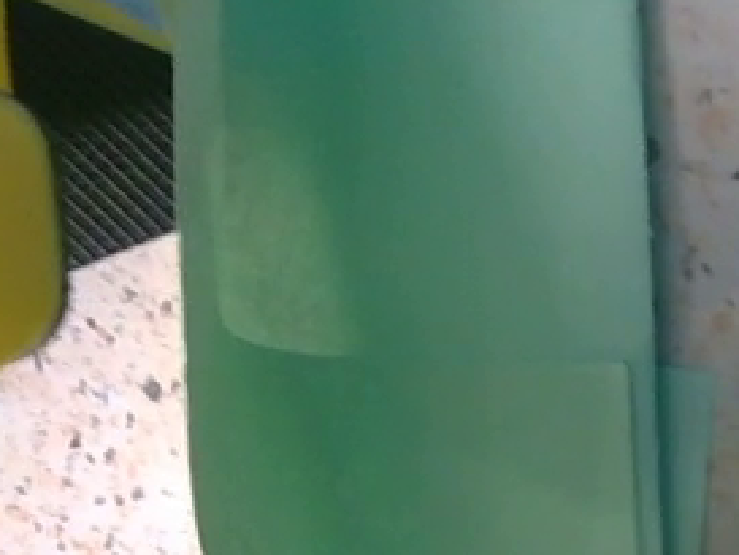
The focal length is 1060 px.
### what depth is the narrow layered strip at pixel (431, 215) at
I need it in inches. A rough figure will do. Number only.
4

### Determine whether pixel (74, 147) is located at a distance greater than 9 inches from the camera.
no

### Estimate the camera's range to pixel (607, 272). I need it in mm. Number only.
97

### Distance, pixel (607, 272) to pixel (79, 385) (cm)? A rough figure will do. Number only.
10

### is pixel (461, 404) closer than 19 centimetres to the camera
yes

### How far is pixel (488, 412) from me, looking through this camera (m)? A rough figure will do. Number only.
0.11

